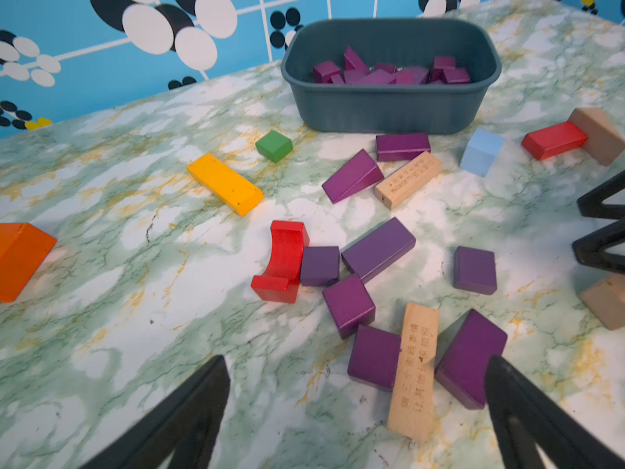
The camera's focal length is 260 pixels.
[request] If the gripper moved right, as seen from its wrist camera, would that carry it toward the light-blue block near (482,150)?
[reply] Yes
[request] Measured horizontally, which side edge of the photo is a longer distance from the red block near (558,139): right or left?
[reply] Left
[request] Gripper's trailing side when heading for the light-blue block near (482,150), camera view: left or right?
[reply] Left
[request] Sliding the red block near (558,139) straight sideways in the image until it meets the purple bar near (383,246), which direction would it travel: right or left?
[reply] Left
